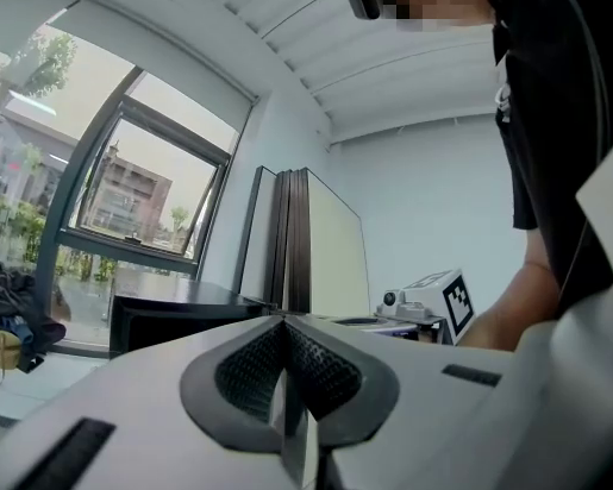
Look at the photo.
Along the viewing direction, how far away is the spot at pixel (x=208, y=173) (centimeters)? 113.8 centimeters.
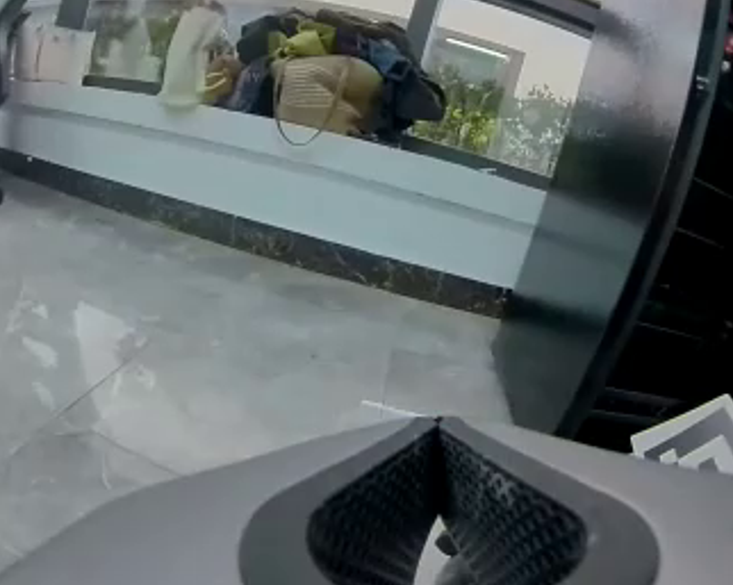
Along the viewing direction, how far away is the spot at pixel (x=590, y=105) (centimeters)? 46.1 centimeters.
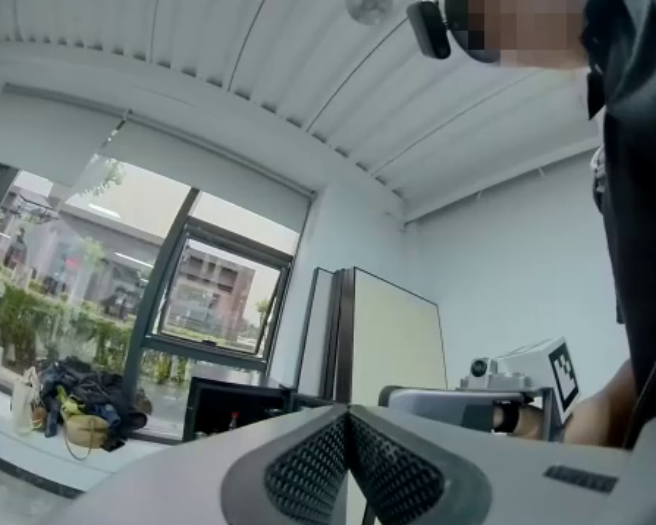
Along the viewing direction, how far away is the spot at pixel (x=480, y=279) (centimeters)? 145.6 centimeters.
